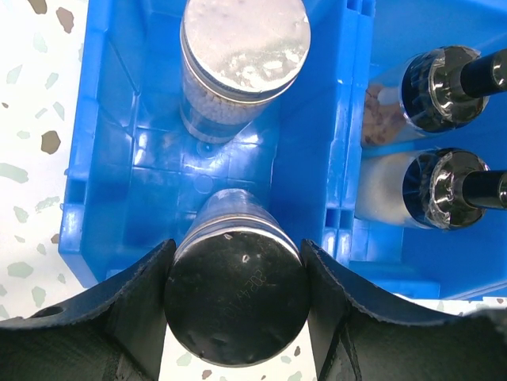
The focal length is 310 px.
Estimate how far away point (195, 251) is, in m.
0.10
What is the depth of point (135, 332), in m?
0.07
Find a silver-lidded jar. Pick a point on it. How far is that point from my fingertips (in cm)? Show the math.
Where the fingertips would meet: pixel (241, 244), depth ≈ 14.8 cm
Silver-lidded jar: pixel (236, 296), depth ≈ 10.3 cm
Ahead = object depth − fingertip depth = 10.3 − 14.8 = -4.5 cm
Right of the fingertips ≈ 0.1 cm
Down from the fingertips ≈ 1.0 cm
Straight-line distance = √(ahead² + right² + down²) = √((-4.5)² + 0.1² + 1.0²) = 4.6 cm
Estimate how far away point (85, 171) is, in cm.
15.3
